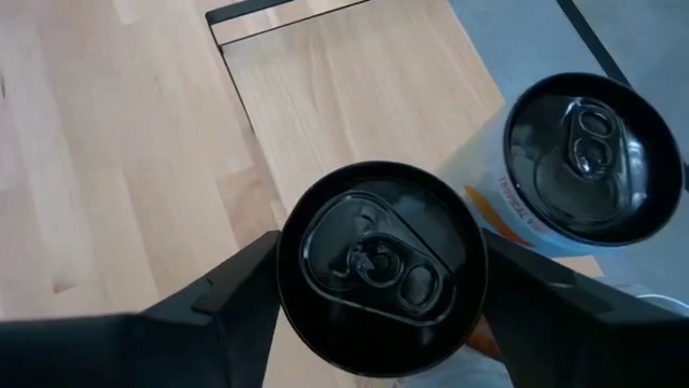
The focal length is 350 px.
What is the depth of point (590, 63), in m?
1.46
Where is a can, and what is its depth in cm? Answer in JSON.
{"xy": [565, 176], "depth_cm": 10.7}
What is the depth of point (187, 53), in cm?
43.7
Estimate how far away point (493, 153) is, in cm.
11.4
